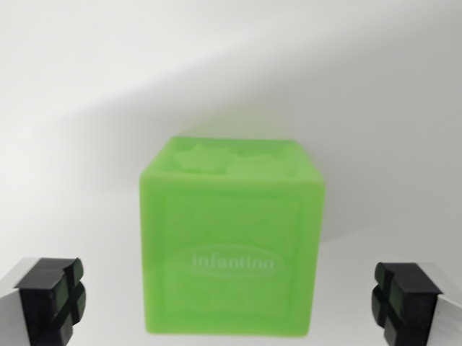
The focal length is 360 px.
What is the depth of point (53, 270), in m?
0.102
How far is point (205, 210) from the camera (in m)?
0.104
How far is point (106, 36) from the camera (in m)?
0.140
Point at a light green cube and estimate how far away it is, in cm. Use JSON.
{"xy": [232, 207], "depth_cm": 10.4}
